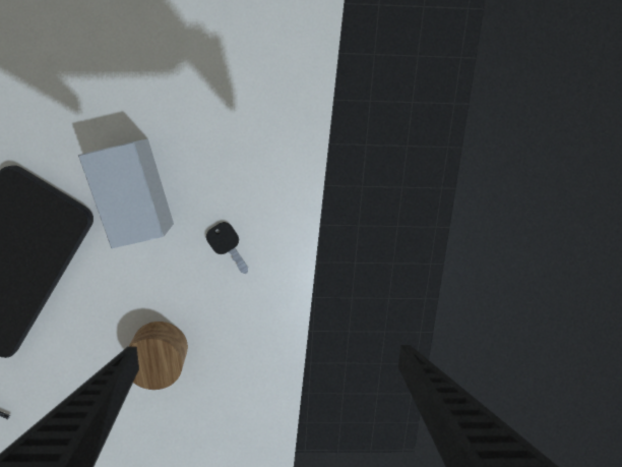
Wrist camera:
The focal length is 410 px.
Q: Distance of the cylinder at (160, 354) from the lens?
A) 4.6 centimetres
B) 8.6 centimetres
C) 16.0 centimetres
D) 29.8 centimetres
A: D
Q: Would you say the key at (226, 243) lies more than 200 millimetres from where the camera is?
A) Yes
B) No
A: A
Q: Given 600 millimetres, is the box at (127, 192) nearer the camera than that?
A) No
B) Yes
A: B
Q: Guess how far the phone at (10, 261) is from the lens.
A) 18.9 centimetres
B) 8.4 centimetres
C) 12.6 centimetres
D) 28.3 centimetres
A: D
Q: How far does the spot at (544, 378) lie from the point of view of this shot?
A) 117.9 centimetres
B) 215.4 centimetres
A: A
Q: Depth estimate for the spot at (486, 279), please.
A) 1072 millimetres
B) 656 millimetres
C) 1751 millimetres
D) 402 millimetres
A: A
